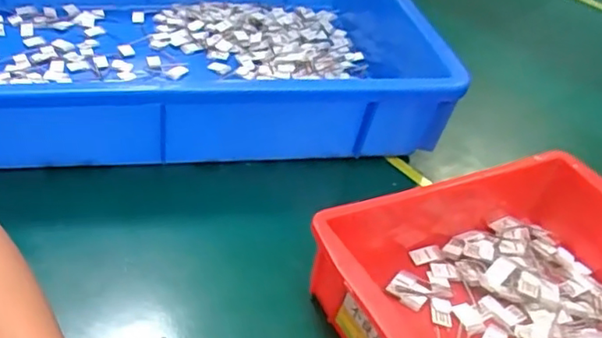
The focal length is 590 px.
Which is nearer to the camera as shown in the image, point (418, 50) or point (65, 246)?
point (65, 246)

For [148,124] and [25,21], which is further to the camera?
[25,21]

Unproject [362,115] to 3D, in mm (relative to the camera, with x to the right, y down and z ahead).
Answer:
(42, -37, 434)

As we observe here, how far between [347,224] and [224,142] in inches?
4.91

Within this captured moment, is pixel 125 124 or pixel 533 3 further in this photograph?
pixel 533 3

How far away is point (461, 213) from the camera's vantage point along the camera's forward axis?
0.420 m

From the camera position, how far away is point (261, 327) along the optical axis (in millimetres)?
348

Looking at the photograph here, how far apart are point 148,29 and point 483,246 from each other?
36.0 centimetres

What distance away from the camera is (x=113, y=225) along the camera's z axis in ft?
1.259

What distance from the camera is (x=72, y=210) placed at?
388 mm

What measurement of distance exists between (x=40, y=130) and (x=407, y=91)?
0.251m

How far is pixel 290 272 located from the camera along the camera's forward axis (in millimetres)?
380

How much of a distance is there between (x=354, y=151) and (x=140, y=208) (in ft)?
0.558

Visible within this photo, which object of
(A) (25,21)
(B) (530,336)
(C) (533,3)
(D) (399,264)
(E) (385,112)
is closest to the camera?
(B) (530,336)

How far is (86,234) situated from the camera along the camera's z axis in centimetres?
37.3

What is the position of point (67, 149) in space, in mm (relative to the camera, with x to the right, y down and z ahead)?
(-163, -15, 394)

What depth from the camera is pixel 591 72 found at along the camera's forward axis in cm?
66.4

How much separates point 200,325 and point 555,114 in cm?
44.7

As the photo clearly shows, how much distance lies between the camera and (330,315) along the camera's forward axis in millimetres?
347

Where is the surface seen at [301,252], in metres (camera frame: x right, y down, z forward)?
(0.000, 0.056, 0.395)

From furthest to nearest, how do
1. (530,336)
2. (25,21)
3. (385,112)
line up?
1. (25,21)
2. (385,112)
3. (530,336)

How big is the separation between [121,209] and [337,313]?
6.47 inches

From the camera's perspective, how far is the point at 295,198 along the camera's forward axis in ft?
1.423
